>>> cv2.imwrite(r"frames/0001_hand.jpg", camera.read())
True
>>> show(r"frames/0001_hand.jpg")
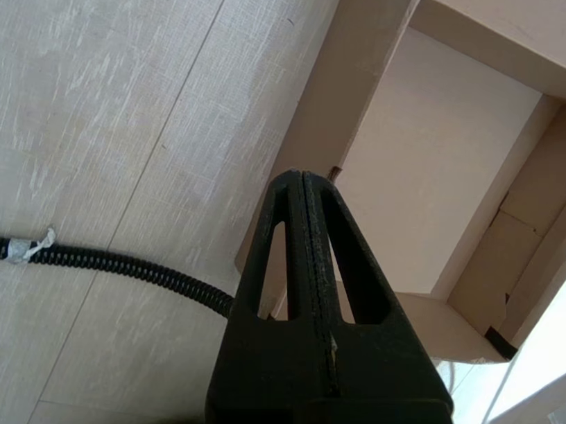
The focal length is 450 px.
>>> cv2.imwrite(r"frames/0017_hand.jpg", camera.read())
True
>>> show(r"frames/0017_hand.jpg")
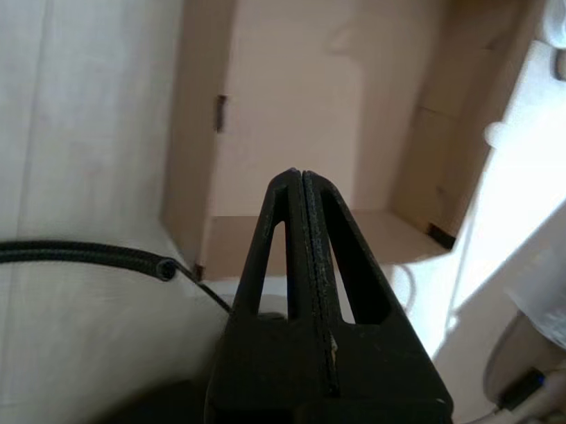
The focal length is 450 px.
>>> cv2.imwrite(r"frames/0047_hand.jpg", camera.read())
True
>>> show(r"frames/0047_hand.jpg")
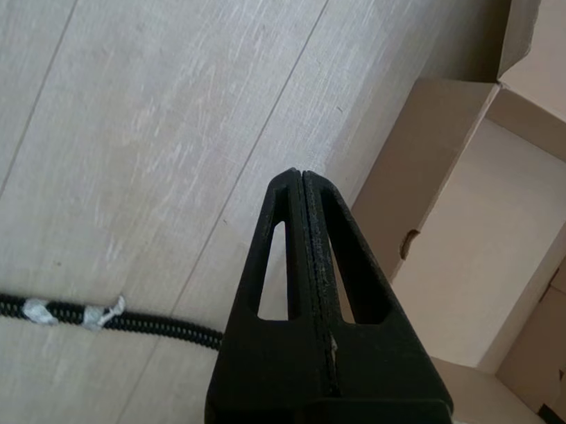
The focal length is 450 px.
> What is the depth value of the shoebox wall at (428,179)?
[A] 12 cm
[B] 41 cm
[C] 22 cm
B
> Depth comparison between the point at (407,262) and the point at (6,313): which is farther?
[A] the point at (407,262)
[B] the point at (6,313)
A
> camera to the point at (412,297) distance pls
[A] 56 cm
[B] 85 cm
A
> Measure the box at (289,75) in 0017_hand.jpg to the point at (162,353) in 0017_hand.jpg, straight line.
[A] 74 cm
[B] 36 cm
B
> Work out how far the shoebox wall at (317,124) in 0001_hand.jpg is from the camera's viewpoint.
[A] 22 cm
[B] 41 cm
B
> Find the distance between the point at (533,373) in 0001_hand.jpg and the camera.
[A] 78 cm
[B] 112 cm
A
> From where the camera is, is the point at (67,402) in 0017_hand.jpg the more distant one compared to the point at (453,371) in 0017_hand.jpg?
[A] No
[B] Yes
A
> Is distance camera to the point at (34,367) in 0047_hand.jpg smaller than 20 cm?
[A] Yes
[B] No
B
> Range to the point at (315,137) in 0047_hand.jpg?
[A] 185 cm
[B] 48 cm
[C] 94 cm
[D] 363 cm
B
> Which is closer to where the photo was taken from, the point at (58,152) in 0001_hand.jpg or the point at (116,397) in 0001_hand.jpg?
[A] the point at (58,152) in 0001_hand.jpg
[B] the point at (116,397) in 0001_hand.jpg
A
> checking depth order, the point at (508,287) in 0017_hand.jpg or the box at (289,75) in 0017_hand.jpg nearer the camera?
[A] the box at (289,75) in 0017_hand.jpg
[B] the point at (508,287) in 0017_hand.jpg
A
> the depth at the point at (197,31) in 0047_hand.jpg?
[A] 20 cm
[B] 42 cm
B
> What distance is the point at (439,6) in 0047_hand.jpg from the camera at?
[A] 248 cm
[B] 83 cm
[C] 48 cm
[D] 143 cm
C
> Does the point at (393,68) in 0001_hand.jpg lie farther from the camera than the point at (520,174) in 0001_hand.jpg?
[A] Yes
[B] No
B
